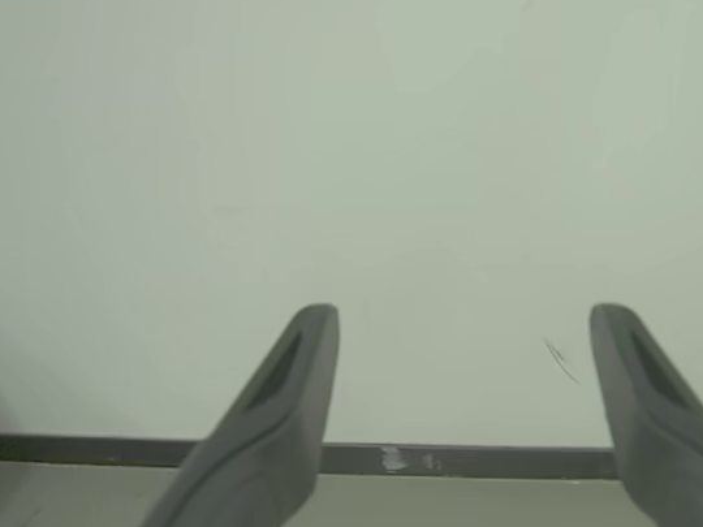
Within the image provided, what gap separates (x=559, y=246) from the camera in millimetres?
561

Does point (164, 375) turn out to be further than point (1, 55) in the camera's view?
Yes

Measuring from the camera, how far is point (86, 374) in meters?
0.814

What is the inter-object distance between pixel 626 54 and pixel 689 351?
30.2 centimetres

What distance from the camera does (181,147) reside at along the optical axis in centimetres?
62.0

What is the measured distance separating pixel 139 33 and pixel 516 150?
1.109 ft

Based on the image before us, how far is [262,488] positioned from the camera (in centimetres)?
7.8

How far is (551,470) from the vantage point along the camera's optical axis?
2.266ft

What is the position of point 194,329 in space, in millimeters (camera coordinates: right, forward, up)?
(-165, 733, -72)

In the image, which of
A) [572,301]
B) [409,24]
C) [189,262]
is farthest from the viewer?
[189,262]

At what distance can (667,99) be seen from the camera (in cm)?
46.9

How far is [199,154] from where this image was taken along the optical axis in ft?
2.032

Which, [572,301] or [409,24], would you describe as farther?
[572,301]

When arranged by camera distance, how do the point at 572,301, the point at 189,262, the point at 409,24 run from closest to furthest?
the point at 409,24 < the point at 572,301 < the point at 189,262

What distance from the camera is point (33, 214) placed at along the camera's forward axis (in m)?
0.710

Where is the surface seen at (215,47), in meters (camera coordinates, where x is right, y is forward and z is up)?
(-0.113, 0.560, 0.183)

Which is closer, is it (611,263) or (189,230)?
(611,263)

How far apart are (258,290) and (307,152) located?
170 millimetres

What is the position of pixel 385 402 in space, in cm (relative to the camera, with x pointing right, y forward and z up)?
(4.0, 71.4, -15.5)

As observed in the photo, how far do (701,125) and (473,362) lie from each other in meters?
0.324

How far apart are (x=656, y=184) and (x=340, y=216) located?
0.290 meters

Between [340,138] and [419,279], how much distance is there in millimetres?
156

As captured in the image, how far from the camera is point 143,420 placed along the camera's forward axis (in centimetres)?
83.3
